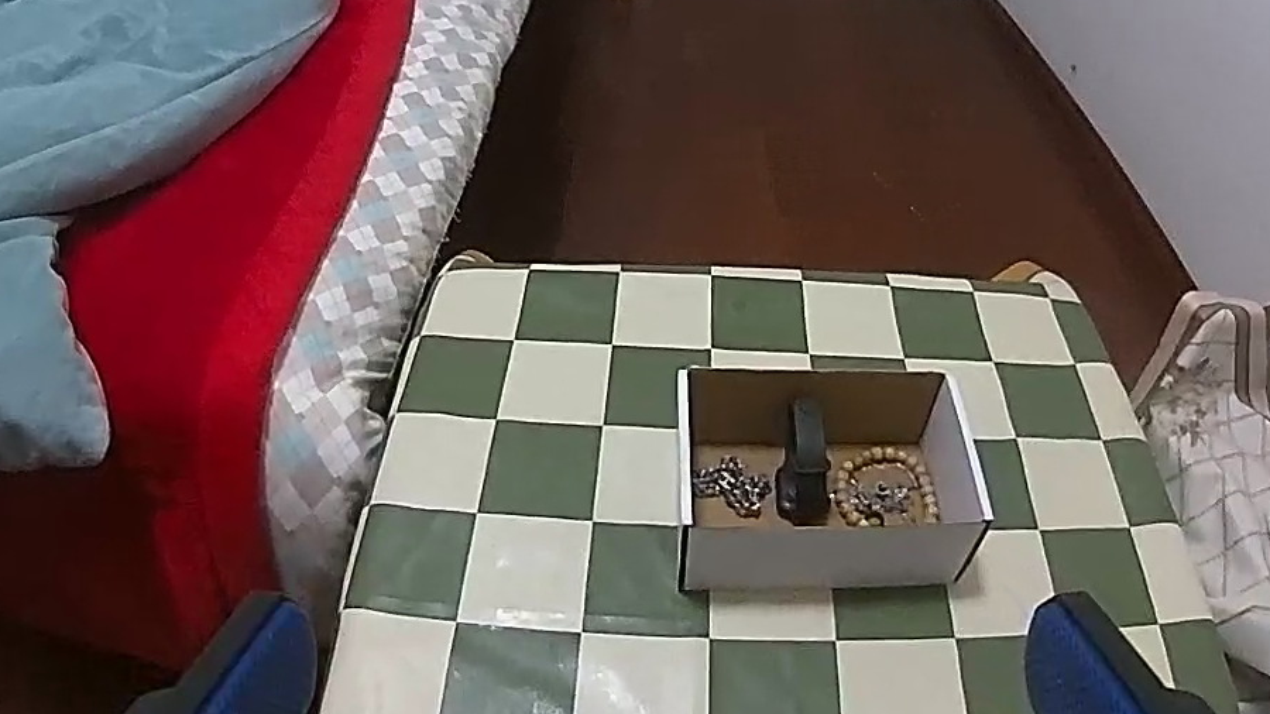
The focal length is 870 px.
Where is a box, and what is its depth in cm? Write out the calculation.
Position in the image: (726, 408)
Endpoints: (834, 371), (834, 589)
Apparent size = 589 - 371 = 218 px
Actual size: about 14.1 cm
Distance from the camera = focal length * actual size / apparent size = 870 * 14.1 / 218 = 56.3 cm
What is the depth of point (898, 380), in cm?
55.2
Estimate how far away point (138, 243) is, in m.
0.64
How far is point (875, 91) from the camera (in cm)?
189.0
